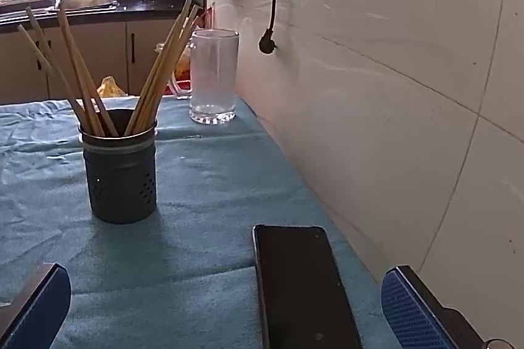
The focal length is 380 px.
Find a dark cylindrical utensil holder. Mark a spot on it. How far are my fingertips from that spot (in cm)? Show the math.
Where the fingertips would meet: at (227, 262), depth ≈ 12.9 cm
Dark cylindrical utensil holder: at (120, 167), depth ≈ 35.5 cm
Ahead = object depth - fingertip depth = 35.5 - 12.9 = 22.6 cm
Right of the fingertips ≈ -10.1 cm
Down from the fingertips ≈ -2.8 cm
Straight-line distance = sqrt(ahead^2 + right^2 + down^2) = sqrt(22.6^2 + (-10.1)^2 + (-2.8)^2) = 24.9 cm
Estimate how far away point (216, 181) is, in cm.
47.4
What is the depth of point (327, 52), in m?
0.618
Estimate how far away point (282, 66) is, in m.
0.809
